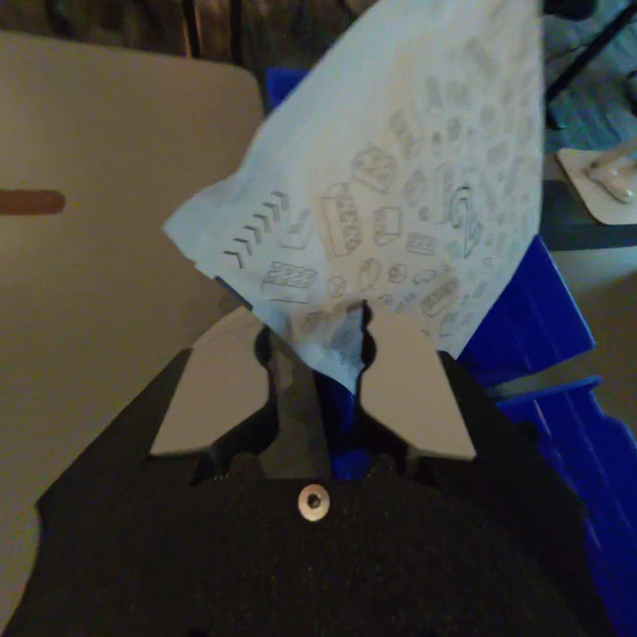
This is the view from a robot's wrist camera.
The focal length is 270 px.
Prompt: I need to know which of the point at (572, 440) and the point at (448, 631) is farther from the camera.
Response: the point at (572, 440)

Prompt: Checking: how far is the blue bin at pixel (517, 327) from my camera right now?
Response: 247 mm

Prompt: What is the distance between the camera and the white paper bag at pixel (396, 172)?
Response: 113 mm

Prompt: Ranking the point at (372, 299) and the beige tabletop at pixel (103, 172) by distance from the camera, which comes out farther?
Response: the beige tabletop at pixel (103, 172)

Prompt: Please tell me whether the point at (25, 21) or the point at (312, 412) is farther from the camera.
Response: the point at (25, 21)

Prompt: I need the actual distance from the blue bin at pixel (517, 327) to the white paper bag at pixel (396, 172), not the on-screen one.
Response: 214 mm

